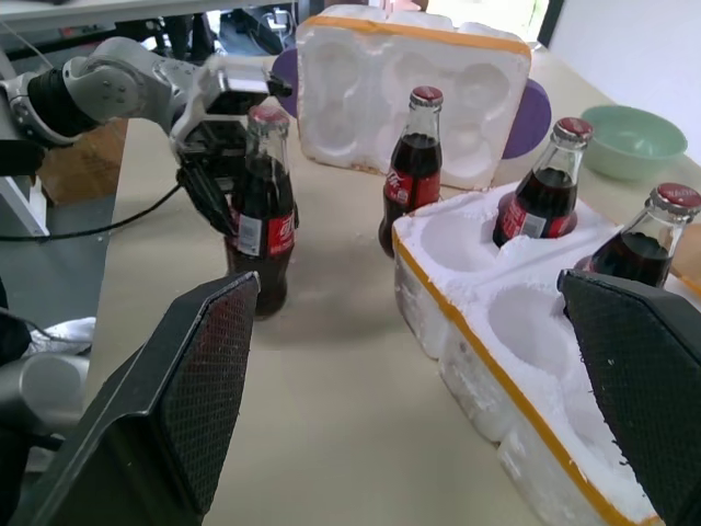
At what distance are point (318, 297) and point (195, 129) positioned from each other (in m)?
0.192

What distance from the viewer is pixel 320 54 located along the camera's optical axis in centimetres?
47.9

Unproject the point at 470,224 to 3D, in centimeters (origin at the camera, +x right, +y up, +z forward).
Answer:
(11.2, 3.5, 38.5)

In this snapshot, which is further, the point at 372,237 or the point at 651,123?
the point at 651,123

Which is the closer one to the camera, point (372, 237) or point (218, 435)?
point (218, 435)

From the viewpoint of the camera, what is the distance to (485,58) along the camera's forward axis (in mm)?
441

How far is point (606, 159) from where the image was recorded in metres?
0.576

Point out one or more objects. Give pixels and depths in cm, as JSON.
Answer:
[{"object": "crate", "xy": [527, 319], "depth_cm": 31.7}]

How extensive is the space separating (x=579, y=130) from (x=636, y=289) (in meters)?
0.290

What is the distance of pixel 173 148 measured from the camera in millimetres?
338

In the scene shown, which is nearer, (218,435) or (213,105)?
(218,435)

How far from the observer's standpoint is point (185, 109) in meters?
0.356

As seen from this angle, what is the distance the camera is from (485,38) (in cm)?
44.4

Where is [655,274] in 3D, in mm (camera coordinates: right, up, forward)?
(210, -8, 288)

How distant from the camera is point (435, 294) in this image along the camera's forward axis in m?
0.325

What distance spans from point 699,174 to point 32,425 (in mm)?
927

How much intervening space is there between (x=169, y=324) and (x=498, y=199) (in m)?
0.372

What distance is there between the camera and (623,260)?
0.291m
